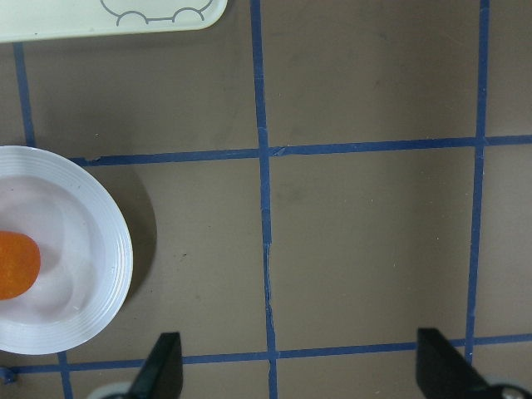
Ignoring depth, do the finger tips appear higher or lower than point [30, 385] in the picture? In the picture, the finger tips appear higher than point [30, 385].
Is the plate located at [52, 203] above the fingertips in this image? Yes.
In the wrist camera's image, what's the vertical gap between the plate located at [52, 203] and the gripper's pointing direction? Go 26 millimetres up.
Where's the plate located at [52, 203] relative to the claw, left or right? For the plate located at [52, 203], it's left.
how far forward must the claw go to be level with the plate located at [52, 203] About 253 millimetres, forward only.
